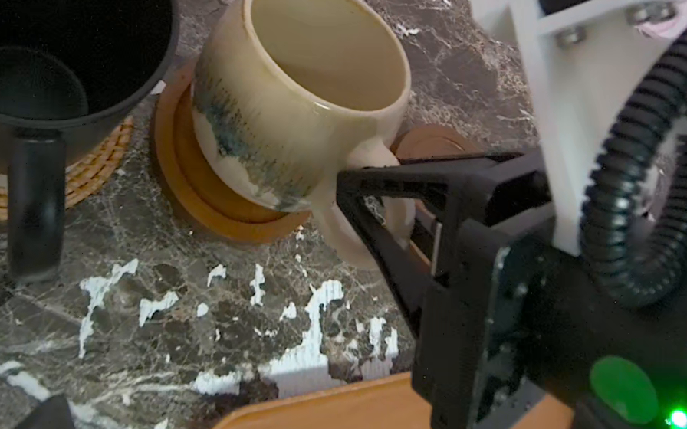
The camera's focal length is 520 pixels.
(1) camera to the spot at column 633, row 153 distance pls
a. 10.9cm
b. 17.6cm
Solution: a.
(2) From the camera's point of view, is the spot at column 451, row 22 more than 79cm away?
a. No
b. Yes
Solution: a.
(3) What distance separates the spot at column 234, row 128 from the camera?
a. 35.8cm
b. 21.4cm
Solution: b.
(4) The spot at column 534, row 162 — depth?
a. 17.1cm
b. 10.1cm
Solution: a.
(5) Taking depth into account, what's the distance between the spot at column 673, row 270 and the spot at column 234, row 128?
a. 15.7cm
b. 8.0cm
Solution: a.
